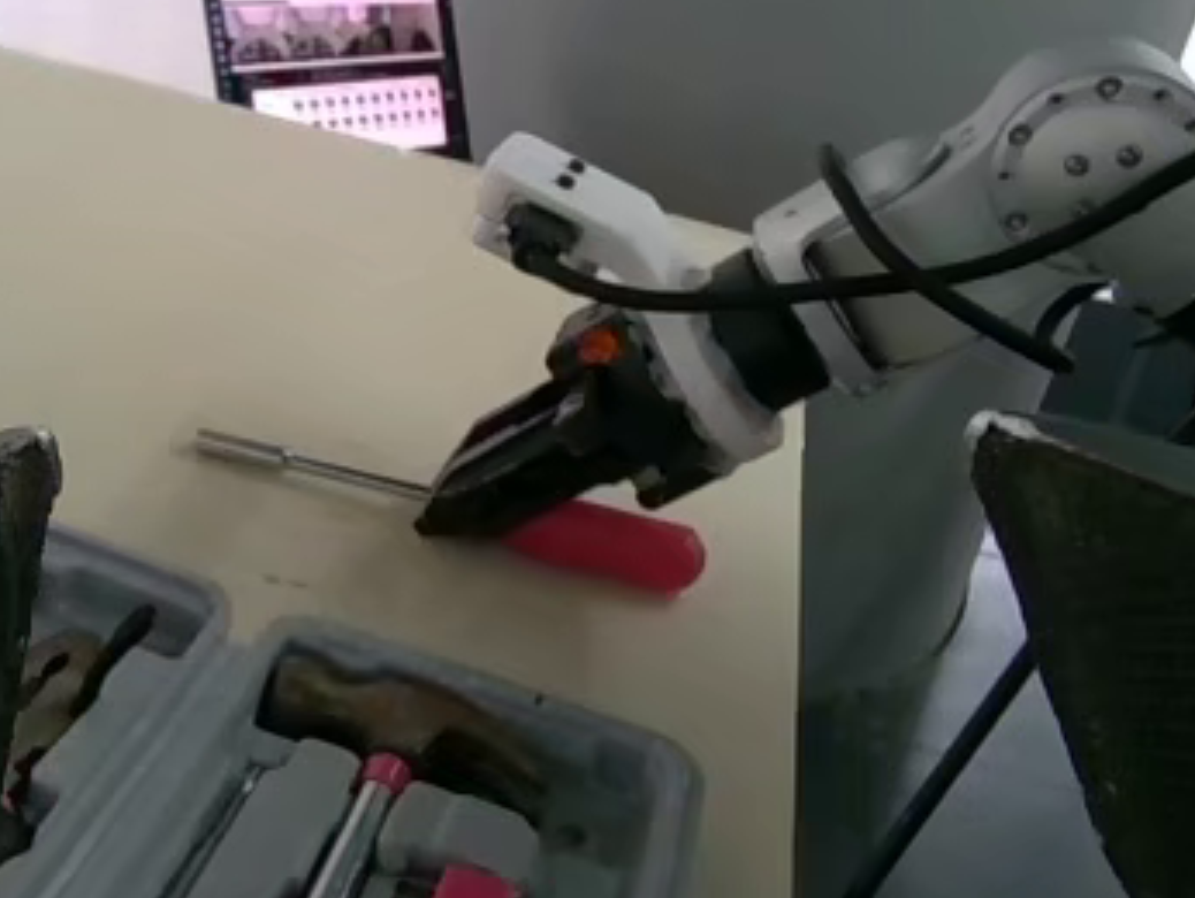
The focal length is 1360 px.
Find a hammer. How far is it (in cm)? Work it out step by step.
Pixel: (464, 747)
Opposite edges: (269, 680), (543, 774)
Size in pixels = sqrt((543 - 269)^2 + (774 - 680)^2) = 290 px
Actual size: about 7.0 cm
Distance = focal length * actual size / size in pixels = 1360 * 7.0 / 290 = 32.8 cm
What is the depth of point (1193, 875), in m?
0.08
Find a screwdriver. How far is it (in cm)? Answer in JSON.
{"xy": [602, 540], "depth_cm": 42.2}
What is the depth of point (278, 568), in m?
0.40
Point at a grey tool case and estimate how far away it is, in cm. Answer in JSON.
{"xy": [139, 771], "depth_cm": 29.7}
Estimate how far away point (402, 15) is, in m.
1.19
